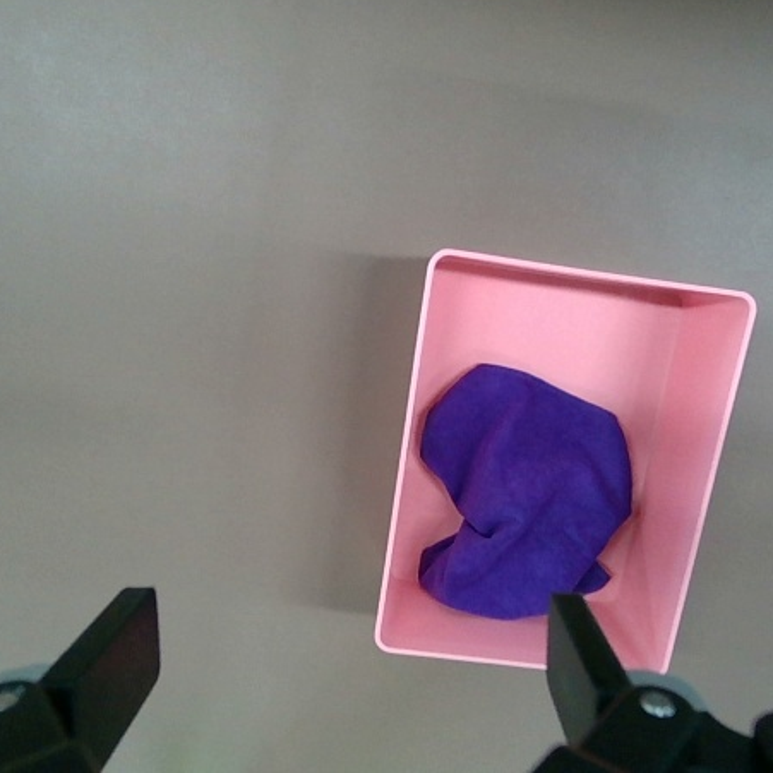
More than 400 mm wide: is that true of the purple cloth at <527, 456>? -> no
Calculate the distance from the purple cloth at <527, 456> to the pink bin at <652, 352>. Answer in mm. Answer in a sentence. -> My estimate is 145 mm.
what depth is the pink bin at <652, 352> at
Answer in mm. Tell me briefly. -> About 584 mm from the camera.
